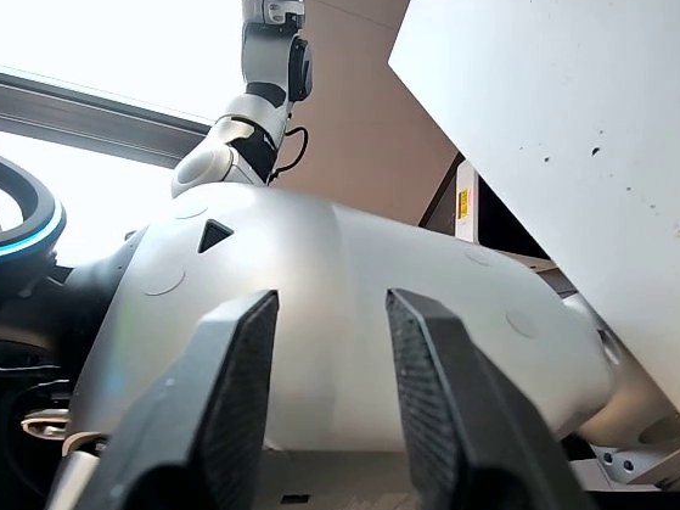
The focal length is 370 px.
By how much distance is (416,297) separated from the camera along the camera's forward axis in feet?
0.308

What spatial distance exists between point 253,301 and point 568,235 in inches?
12.50

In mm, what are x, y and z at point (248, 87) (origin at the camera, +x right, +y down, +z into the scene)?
(-100, -183, 419)

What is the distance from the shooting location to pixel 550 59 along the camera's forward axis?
37.8cm

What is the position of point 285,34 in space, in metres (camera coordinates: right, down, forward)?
(-0.059, -0.237, 0.416)

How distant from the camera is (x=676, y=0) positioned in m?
0.261

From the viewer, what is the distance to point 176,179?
0.332 meters

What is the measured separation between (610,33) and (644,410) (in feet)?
0.987

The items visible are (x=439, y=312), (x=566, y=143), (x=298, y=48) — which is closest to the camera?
(x=439, y=312)

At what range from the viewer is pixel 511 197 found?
399mm

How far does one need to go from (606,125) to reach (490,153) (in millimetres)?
152

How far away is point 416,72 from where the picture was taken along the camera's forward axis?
720mm

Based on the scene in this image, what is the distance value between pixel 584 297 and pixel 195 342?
0.318 meters

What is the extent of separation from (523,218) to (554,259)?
0.062 metres

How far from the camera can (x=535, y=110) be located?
15.16 inches

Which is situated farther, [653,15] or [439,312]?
[653,15]

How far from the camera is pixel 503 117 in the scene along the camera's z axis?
1.438 feet

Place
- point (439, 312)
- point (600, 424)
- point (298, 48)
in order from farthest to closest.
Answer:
1. point (298, 48)
2. point (600, 424)
3. point (439, 312)

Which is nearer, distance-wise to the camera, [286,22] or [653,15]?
[653,15]

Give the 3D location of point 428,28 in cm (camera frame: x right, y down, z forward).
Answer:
(16.2, -41.1, 69.6)

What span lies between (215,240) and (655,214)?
0.289 meters

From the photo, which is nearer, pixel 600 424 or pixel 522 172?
pixel 600 424

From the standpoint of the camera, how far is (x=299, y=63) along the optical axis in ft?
1.415
